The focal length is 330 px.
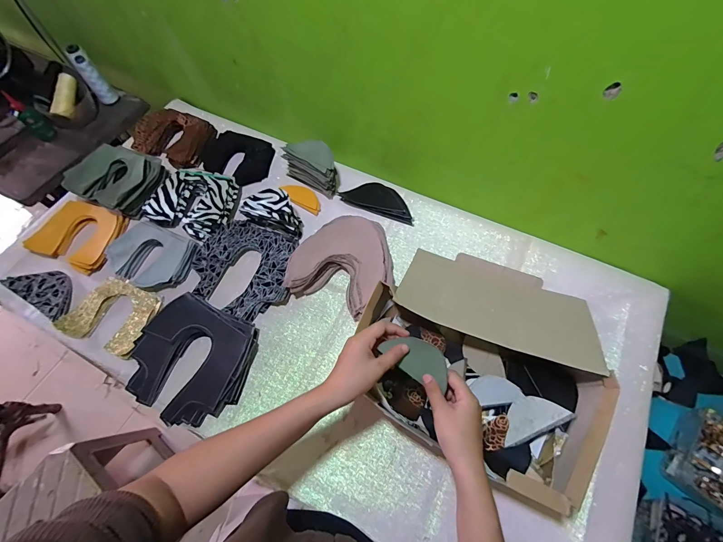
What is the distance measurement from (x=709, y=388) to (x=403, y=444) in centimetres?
62.2

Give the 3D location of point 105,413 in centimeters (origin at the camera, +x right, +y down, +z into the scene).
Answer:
(-92.0, 51.0, 119.6)

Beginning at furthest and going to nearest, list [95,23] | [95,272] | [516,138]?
[95,23], [95,272], [516,138]

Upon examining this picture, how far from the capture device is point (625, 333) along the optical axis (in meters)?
0.567

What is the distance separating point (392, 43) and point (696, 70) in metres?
0.363

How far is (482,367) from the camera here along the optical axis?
1.759 ft

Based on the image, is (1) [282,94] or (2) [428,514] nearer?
(2) [428,514]

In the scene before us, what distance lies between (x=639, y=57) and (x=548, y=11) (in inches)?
4.50

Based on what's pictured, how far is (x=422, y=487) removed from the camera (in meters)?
0.491

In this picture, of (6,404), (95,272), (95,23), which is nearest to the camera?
(95,272)

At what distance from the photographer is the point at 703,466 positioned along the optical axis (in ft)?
1.792

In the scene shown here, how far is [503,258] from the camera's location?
655 mm

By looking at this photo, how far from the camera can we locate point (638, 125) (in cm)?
42.4

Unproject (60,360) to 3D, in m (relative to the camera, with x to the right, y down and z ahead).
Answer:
(-1.170, 0.347, 1.296)

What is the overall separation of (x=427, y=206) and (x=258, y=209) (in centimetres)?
34.6

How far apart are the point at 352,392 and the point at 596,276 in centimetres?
50.6

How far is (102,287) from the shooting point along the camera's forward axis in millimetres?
640

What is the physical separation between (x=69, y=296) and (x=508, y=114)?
0.838m

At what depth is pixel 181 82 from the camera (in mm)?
836

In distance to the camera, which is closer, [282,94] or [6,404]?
[282,94]

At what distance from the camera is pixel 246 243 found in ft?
2.160

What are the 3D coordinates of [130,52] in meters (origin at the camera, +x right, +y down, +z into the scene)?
(-0.565, -0.534, 0.815)

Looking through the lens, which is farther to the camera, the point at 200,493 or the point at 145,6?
the point at 145,6
